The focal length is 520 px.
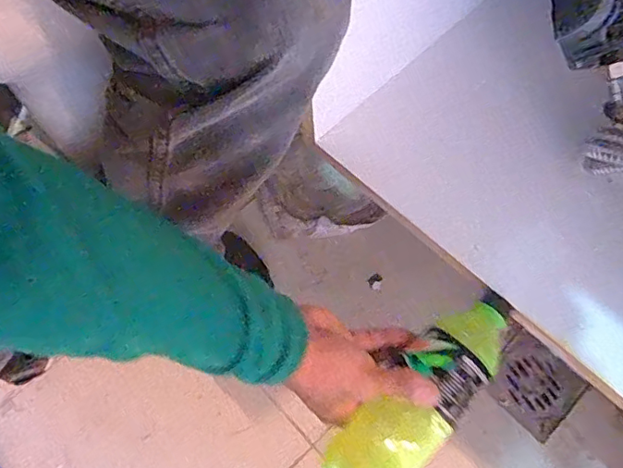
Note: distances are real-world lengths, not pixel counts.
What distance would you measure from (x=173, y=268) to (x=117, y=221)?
0.046m

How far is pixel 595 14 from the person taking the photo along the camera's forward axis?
0.399 meters

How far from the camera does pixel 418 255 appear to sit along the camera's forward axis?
0.697 m

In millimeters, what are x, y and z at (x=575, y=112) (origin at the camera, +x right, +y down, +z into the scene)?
(253, -117, 501)

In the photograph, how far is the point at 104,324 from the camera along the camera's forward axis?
301 mm

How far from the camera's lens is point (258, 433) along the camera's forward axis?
63.0 cm

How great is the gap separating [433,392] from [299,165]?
0.412 metres

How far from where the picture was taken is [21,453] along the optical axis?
622 mm

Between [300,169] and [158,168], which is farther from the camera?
[300,169]

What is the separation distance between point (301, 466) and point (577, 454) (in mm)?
321

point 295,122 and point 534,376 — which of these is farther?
point 534,376

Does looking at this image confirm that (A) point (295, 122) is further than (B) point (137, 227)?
Yes

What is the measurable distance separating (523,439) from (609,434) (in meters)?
0.098

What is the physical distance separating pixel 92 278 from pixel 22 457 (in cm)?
46.3

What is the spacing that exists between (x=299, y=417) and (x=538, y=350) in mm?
308

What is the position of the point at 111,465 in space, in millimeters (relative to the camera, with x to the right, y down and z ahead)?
(-240, 278, 627)

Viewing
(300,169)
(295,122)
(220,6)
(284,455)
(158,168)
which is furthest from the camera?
(300,169)

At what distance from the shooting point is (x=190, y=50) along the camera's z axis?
0.307 m

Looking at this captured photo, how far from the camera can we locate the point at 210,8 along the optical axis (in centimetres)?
29.1

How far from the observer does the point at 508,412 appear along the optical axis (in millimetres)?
632

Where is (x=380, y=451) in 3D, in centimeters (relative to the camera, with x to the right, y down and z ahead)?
(5.4, 17.2, 41.1)

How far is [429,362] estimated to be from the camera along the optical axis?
0.440m

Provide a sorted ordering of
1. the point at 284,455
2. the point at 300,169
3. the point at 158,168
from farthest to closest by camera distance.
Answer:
the point at 300,169, the point at 284,455, the point at 158,168
